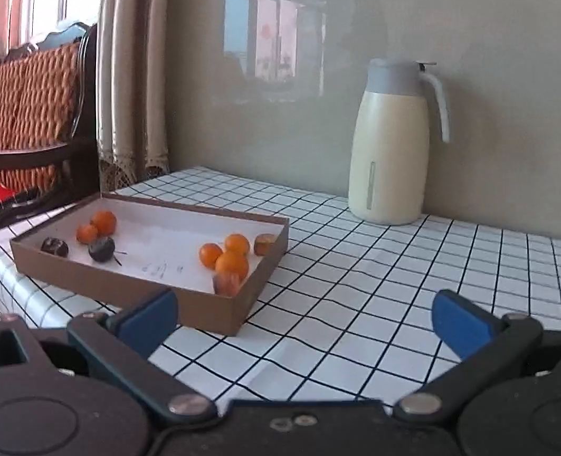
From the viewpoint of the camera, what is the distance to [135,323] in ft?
0.330

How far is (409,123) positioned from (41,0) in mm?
1948

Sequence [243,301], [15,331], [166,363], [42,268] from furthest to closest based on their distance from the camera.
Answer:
[42,268]
[243,301]
[166,363]
[15,331]

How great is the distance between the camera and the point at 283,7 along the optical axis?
0.730 meters

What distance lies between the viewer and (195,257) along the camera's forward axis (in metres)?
0.518

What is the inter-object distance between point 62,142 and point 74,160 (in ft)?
0.267

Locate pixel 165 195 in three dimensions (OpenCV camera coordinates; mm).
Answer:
(-227, -63, 754)

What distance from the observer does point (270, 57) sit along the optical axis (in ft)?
2.572

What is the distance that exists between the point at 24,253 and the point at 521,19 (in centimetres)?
83.0

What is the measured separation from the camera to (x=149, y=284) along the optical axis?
37.3 cm

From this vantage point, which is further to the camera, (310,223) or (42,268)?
(310,223)

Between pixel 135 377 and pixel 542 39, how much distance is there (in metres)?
0.715

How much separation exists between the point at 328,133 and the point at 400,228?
0.839 ft

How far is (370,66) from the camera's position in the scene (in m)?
0.590

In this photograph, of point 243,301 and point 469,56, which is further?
point 469,56

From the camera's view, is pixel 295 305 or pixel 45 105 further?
pixel 45 105

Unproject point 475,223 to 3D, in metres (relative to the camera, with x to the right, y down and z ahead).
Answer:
(0.347, -0.004, 0.643)

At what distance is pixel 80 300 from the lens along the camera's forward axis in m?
0.408

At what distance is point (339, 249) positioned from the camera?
1.842 ft

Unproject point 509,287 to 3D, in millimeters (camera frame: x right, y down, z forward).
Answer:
(295, 83, 447)

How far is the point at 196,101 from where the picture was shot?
0.924 metres

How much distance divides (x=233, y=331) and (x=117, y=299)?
0.136 meters

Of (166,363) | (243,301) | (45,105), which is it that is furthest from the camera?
(45,105)
